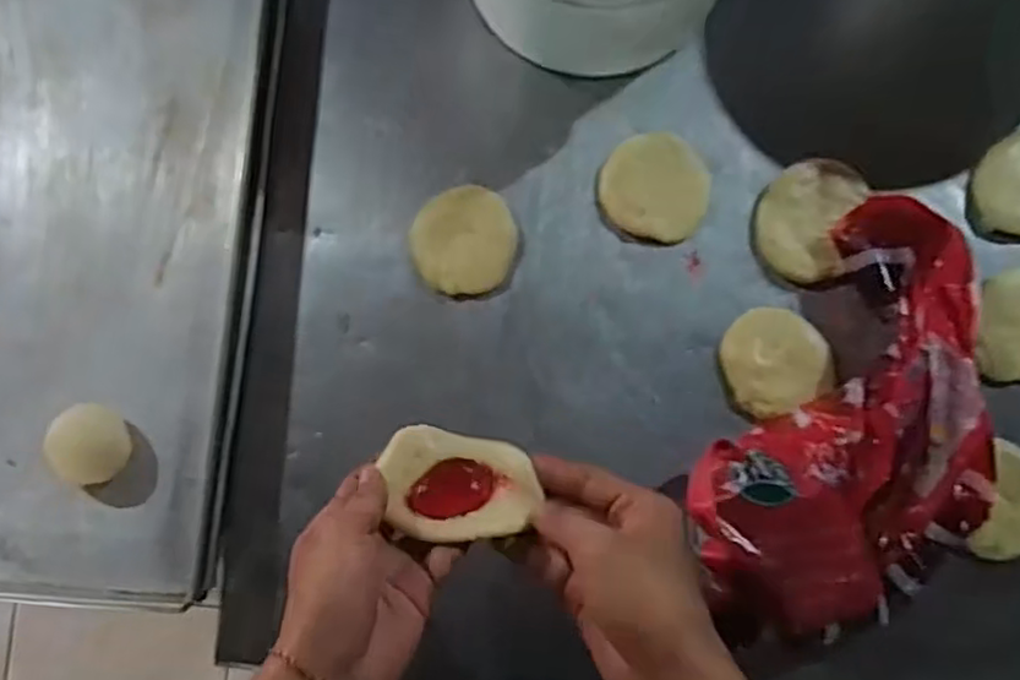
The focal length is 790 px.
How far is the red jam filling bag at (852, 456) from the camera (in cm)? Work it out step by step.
Endpoints: (966, 237), (724, 639)
True size: about 30.1 cm
Apparent size = sqrt((966 - 724)^2 + (639 - 237)^2) = 469 px
Distance = focal length * true size / apparent size = 790 * 30.1 / 469 = 50.7 cm
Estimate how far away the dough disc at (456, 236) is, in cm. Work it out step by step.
Endpoints: (464, 185), (464, 300)
True size: about 8.3 cm
Apparent size = 300 - 185 = 115 px
Distance = focal length * true size / apparent size = 790 * 8.3 / 115 = 57.0 cm
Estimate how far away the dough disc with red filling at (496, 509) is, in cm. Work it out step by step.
Endpoints: (376, 468), (543, 504)
True size: about 9.7 cm
Apparent size = sqrt((543 - 376)^2 + (504 - 468)^2) = 171 px
Distance = focal length * true size / apparent size = 790 * 9.7 / 171 = 44.8 cm
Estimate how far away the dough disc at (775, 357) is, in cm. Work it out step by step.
Endpoints: (717, 362), (832, 362)
True size: about 8.0 cm
Apparent size = 832 - 717 = 115 px
Distance = focal length * true size / apparent size = 790 * 8.0 / 115 = 55.0 cm
